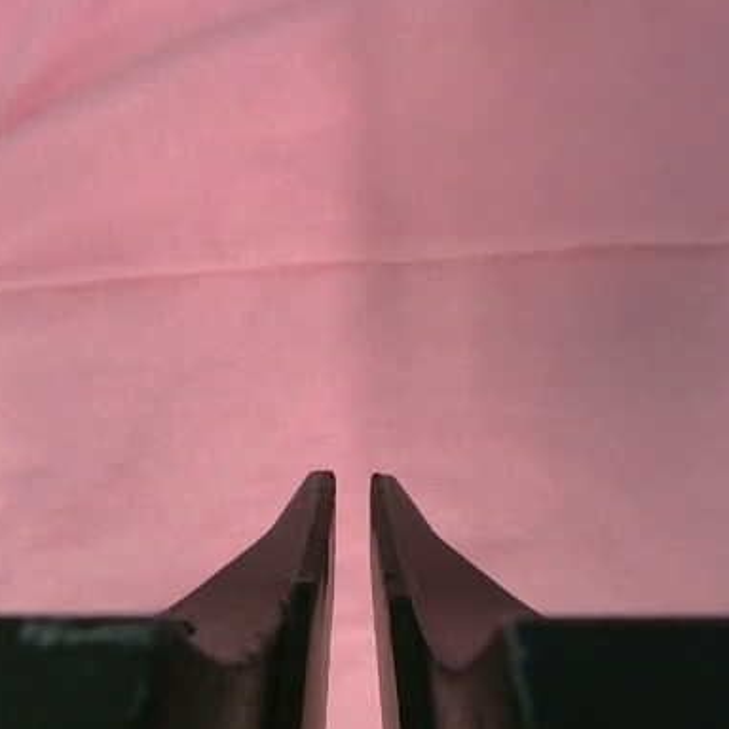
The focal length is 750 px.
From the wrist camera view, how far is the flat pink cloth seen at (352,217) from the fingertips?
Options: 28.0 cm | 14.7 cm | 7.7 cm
7.7 cm
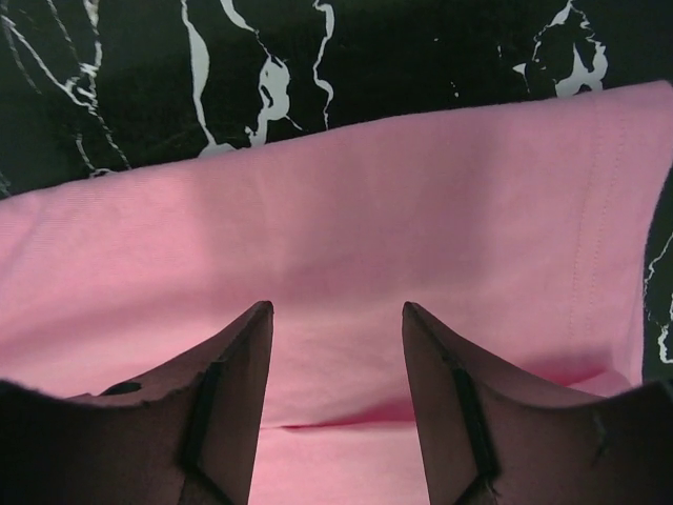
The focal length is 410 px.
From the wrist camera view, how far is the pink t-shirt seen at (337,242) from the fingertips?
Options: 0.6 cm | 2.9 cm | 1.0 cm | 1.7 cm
2.9 cm
